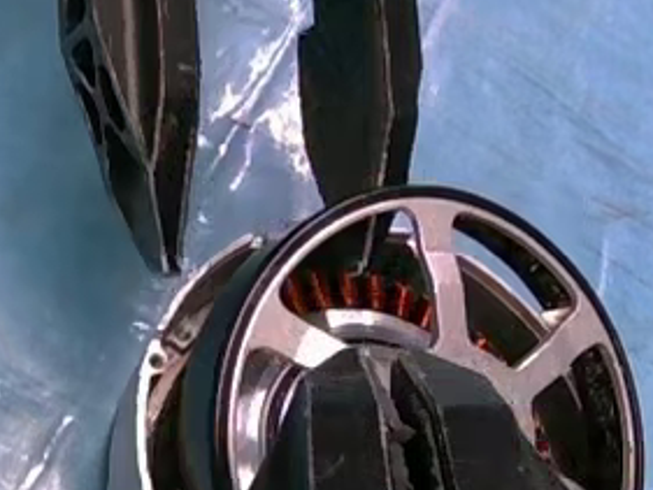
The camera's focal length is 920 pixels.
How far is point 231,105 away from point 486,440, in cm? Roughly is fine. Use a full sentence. The distance separating point 231,105 and point 486,440 is roughly 17 centimetres.
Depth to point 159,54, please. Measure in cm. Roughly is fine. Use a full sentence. The camera sees point 159,54 at a depth of 15 centimetres.
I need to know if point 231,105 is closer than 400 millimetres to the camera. Yes.
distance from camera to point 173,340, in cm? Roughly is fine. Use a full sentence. Along the camera's viewing axis, point 173,340 is 15 centimetres out.
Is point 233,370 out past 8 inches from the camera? No.
